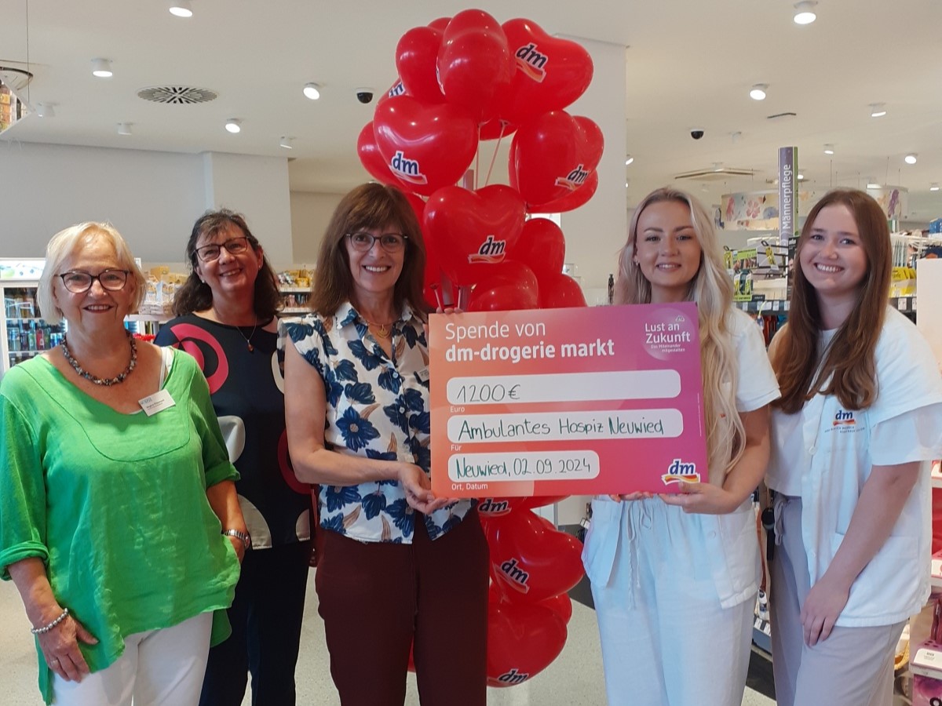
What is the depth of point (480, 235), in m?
2.096
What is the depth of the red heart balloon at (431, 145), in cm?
209.2
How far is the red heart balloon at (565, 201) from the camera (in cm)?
254.3
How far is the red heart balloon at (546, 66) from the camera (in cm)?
223.4
